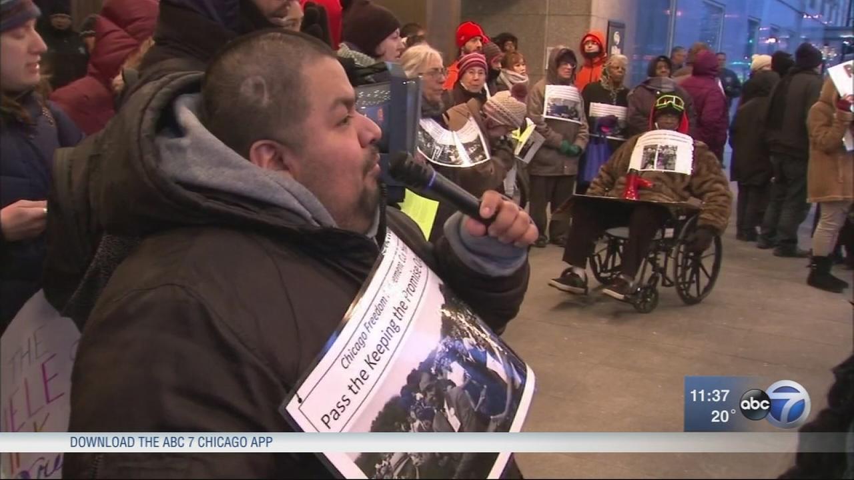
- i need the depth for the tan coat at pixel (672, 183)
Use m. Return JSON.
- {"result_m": 4.54}
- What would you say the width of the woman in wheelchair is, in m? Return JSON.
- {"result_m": 0.57}
